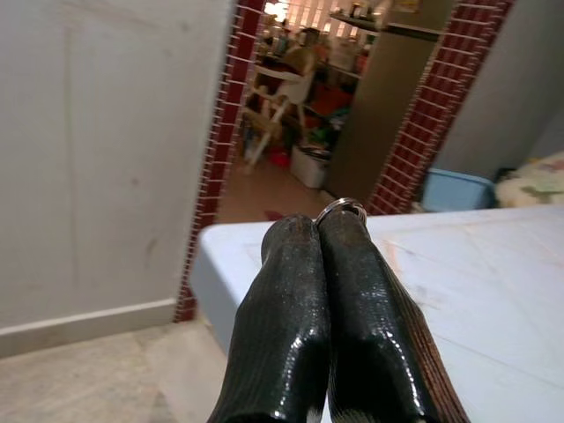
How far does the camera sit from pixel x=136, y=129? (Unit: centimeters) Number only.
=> 81.1
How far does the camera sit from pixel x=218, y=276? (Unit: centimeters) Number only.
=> 24.4
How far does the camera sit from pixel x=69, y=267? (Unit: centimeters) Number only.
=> 86.5
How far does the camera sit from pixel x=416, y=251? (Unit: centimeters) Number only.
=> 33.8
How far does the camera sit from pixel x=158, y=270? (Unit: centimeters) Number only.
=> 101.0
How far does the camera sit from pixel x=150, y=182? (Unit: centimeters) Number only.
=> 87.5
